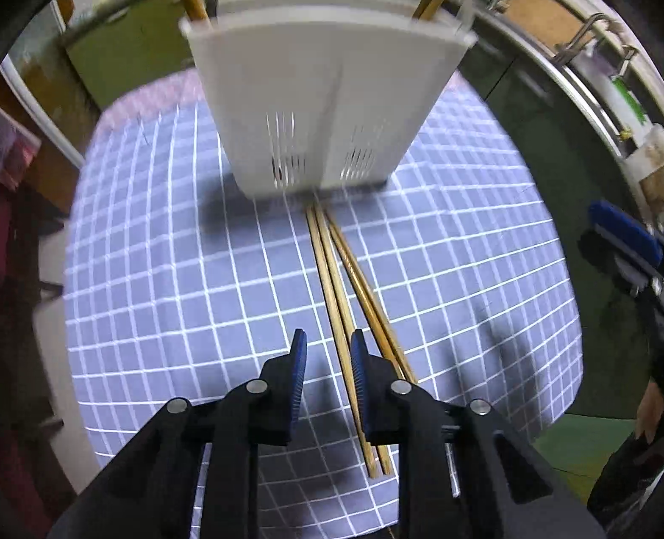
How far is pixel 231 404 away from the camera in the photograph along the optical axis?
71 millimetres

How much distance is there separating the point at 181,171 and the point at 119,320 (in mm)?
155

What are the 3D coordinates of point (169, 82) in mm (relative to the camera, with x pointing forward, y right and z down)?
(251, -235, -276)

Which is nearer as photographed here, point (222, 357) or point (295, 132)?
point (295, 132)

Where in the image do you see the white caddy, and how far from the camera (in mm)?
(325, 102), 123 mm

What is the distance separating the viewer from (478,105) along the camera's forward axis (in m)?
0.309

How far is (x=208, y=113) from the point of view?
9.39 inches

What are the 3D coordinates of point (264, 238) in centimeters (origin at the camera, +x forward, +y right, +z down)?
(20.9, -5.6, -2.6)

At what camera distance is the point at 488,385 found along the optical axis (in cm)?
19.9

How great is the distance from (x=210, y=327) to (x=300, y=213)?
120 millimetres

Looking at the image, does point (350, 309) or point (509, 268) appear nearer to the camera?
point (350, 309)

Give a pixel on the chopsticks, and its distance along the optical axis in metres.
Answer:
[331,290], 0.204 metres

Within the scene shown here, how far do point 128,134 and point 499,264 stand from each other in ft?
1.526

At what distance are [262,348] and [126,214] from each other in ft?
0.631

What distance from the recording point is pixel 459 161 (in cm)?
26.2

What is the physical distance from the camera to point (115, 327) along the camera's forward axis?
0.558ft

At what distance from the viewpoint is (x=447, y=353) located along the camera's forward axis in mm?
203

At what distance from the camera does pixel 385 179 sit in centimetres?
22.9

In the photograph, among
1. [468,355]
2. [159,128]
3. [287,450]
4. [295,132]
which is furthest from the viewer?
[159,128]
